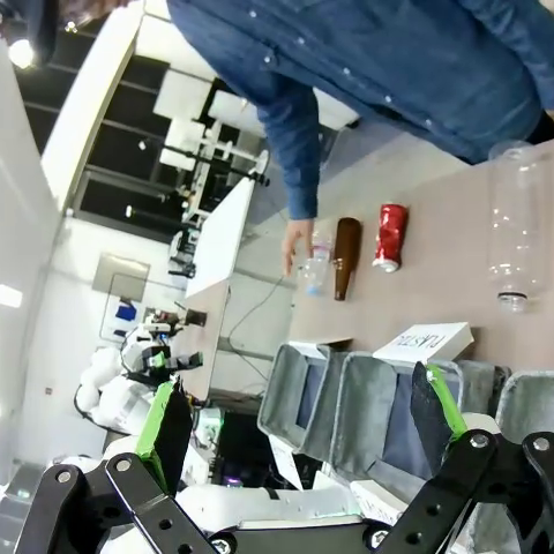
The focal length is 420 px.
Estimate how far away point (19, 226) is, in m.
3.554
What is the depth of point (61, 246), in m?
5.131
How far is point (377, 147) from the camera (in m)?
2.595
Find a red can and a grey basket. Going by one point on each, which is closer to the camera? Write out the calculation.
Red can: pixel (389, 237), depth ≈ 79.4 cm
Grey basket: pixel (531, 399), depth ≈ 41.1 cm
Comparison: 41.1 < 79.4
Answer: grey basket
